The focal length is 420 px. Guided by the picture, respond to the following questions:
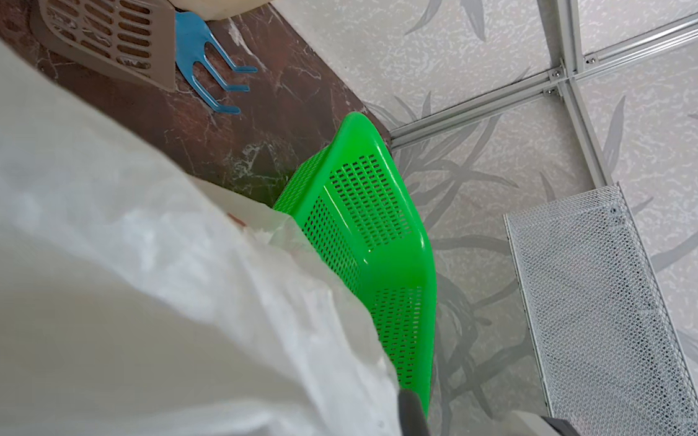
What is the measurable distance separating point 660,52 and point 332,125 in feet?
2.032

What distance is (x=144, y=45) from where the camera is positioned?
1.178 feet

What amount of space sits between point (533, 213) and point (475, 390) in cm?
30.3

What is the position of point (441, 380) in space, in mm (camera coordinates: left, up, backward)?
(-171, -269, -761)

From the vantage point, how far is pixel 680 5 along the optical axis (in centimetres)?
63.7

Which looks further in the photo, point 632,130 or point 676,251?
point 632,130

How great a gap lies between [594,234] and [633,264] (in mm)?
70

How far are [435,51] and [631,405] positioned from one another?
0.608 metres

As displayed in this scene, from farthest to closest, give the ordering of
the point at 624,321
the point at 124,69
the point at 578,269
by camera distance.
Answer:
1. the point at 578,269
2. the point at 624,321
3. the point at 124,69

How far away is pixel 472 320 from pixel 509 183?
0.254 metres

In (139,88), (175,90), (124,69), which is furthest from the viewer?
(175,90)

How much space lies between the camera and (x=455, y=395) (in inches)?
29.23

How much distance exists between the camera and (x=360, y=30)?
0.670 m

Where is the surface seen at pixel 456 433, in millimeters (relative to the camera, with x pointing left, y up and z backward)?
(-187, -339, -725)

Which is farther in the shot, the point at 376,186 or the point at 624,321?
the point at 624,321

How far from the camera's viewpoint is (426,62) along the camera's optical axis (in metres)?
0.743

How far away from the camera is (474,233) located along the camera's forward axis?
2.622ft

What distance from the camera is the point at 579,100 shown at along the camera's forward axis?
728 millimetres

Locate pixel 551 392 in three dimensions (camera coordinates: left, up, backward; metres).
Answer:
(-0.280, -0.222, -0.567)

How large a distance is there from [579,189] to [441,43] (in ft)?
1.157

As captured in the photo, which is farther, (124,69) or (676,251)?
(676,251)

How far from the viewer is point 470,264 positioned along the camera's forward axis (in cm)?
78.7

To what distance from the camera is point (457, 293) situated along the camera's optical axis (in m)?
0.786
